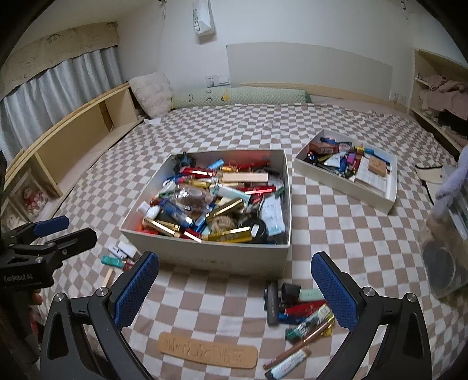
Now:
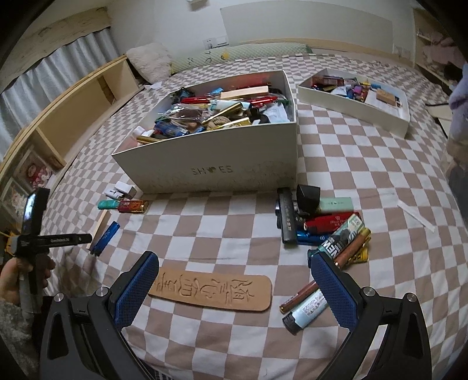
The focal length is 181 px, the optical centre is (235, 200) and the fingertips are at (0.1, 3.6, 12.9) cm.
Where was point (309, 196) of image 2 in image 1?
[290, 293]
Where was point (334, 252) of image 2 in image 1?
[305, 332]
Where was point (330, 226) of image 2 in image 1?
[305, 313]
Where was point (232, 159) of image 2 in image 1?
[232, 259]
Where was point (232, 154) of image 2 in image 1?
[232, 257]
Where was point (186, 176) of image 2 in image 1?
[189, 260]
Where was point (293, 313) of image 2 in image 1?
[272, 370]
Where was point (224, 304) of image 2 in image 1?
[223, 363]
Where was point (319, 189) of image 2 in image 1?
[300, 287]
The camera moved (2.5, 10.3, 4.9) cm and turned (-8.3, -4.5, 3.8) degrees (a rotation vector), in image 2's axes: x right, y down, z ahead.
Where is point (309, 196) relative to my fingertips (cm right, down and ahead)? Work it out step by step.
Match in image 1: (290, 293)
Lens distortion: too large to triangulate
Depth by eye ≈ 19.7 cm
Right of the camera ≈ 8.6 cm
Down from the camera ≈ -0.5 cm
Offset = (right, down, depth) − fingertips = (8.6, -0.5, 19.7) − (0.1, 3.6, 12.9) = (8.5, -4.1, 6.8) cm
Is that point where the fingertips would close? no
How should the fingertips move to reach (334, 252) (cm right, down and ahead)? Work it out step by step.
Match in image 1: (305, 332)
Lens distortion: too large to triangulate
Depth by eye ≈ 16.8 cm
Right of the camera ≈ 10.8 cm
Down from the camera ≈ 5.5 cm
Offset = (right, down, depth) − fingertips = (10.8, 5.5, 16.8) − (0.1, 3.6, 12.9) = (10.7, 1.9, 3.9) cm
Is that point where the fingertips would close? no
